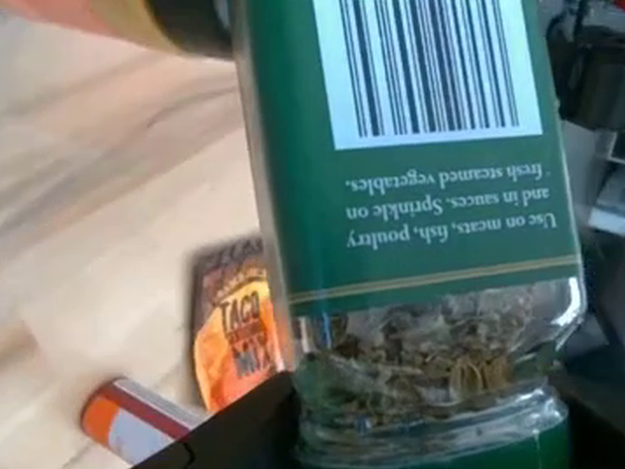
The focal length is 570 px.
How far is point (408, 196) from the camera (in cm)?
7.8
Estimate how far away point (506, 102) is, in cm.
8.1
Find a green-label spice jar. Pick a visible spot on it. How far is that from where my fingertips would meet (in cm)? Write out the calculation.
Where the fingertips would meet: pixel (428, 399), depth: about 11.0 cm
Green-label spice jar: pixel (424, 244), depth: about 7.8 cm
Ahead = object depth - fingertip depth = 7.8 - 11.0 = -3.2 cm
Right of the fingertips: about -0.3 cm
Down from the fingertips: about -2.7 cm
Total distance = sqrt(ahead^2 + right^2 + down^2) = sqrt((-3.2)^2 + (-0.3)^2 + (-2.7)^2) = 4.2 cm
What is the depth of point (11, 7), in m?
0.174
